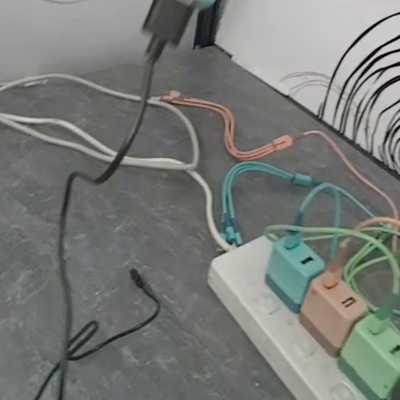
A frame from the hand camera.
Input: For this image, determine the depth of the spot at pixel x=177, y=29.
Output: 16.9 centimeters.
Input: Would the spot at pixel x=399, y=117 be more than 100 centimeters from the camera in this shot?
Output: Nope.
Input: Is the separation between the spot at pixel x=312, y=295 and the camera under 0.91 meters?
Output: Yep.
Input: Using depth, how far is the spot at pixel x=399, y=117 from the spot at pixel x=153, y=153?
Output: 34.4 centimeters.
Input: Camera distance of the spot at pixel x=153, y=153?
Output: 60.8 centimeters.
